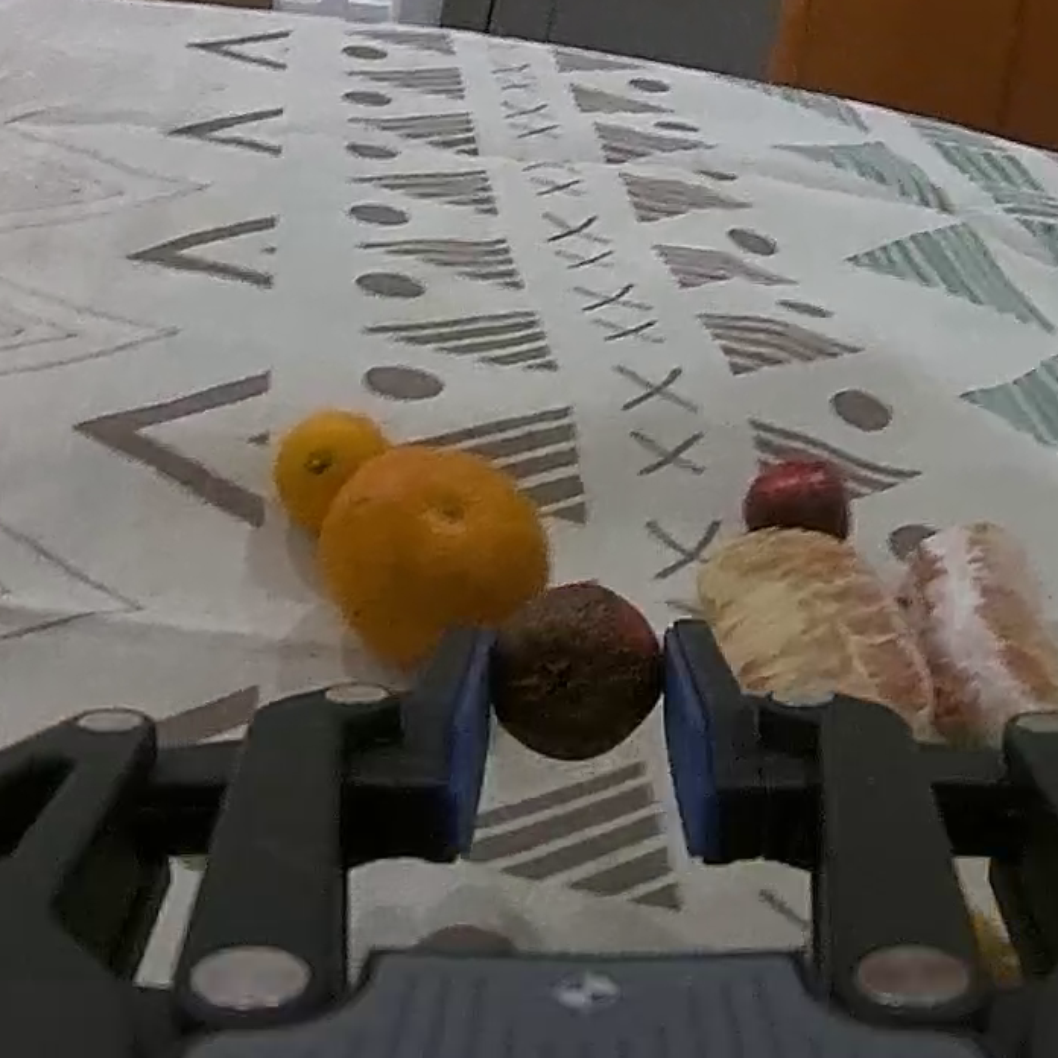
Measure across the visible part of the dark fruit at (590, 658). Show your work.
Actual span ≈ 2.3 cm
Opposite edges: (512, 737), (639, 610)
Span in the image = sqrt((639 - 512)^2 + (737 - 610)^2) = 180 px
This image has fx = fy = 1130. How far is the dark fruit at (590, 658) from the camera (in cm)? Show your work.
Depth = focal length * actual span / span in the image = 1130 * 2.3 / 180 = 14.4 cm
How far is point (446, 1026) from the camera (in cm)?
5.5
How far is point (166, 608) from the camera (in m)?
0.20
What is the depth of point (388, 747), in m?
0.10
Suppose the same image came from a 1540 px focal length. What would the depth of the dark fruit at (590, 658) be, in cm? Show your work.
Depth = focal length * actual span / span in the image = 1540 * 2.3 / 180 = 19.7 cm
